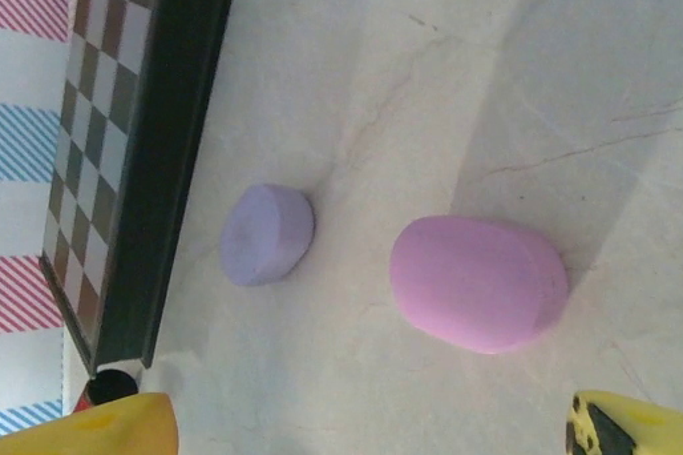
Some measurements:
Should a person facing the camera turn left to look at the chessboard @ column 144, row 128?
no

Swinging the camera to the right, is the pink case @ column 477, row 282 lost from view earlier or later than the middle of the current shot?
later

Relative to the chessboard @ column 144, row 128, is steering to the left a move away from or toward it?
toward

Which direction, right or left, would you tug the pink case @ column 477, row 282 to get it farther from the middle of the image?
right

